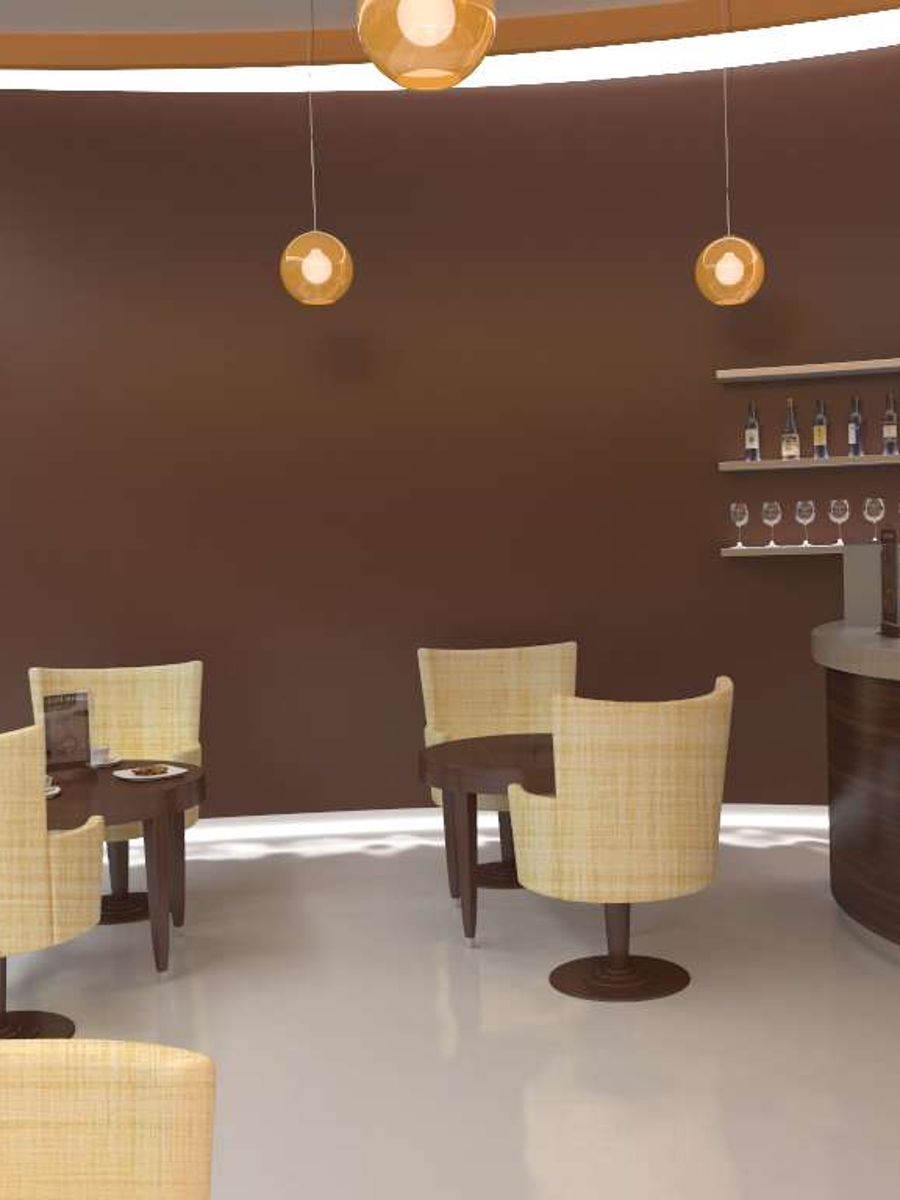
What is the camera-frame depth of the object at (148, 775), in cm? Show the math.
Opposite edges: (116, 777), (184, 768)
Physical size across the line of sight ≈ 25.3 cm
Size in pixels = sqrt((184 - 116)^2 + (777 - 768)^2) = 69 px
Focal length ≈ 1390 px
Distance from the camera = focal length * physical size / size in pixels = 1390 * 25.3 / 69 = 509.7 cm
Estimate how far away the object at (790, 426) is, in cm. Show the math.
Opposite edges: (789, 398), (791, 460)
Physical size across the line of sight ≈ 30.5 cm
Size in pixels = sqrt((791 - 789)^2 + (460 - 398)^2) = 62 px
Distance from the camera = focal length * physical size / size in pixels = 1390 * 30.5 / 62 = 683.8 cm
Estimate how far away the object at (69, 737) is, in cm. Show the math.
Opposite edges: (52, 694), (57, 784)
Physical size across the line of sight ≈ 32.6 cm
Size in pixels = sqrt((57 - 52)^2 + (784 - 694)^2) = 90 px
Distance from the camera = focal length * physical size / size in pixels = 1390 * 32.6 / 90 = 503.5 cm
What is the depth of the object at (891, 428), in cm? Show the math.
Opposite edges: (890, 394), (889, 455)
Physical size across the line of sight ≈ 29.3 cm
Size in pixels = sqrt((890 - 889)^2 + (455 - 394)^2) = 61 px
Distance from the camera = focal length * physical size / size in pixels = 1390 * 29.3 / 61 = 667.7 cm
